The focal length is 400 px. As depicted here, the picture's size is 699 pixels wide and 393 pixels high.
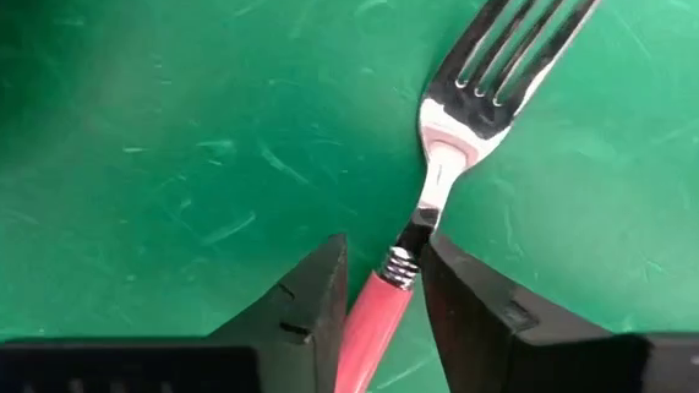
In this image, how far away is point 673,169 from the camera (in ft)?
0.389

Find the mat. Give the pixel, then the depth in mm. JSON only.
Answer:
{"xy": [149, 153], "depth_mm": 105}

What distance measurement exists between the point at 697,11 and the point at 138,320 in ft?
0.598

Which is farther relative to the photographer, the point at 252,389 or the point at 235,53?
the point at 235,53

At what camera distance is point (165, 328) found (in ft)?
0.384

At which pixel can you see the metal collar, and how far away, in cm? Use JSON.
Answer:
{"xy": [397, 263], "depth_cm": 11.3}

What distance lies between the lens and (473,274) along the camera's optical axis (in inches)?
3.04

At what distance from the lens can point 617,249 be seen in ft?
0.405

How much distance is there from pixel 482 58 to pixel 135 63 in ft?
0.297

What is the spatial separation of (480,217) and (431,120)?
3.3cm

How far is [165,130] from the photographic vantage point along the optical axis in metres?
0.104

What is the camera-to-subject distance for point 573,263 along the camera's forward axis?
12.3 centimetres

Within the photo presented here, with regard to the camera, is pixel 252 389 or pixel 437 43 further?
pixel 437 43

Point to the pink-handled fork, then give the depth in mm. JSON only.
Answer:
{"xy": [457, 129], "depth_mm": 108}

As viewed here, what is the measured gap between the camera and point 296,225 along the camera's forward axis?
113 mm

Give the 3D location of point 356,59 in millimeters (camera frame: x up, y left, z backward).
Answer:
(36, -2, -104)

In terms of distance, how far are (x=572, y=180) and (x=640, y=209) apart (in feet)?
0.085

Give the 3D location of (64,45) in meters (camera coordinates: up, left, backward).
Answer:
(0.037, 0.071, -0.098)

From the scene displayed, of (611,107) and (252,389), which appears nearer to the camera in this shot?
(252,389)

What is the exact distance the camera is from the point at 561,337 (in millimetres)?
55
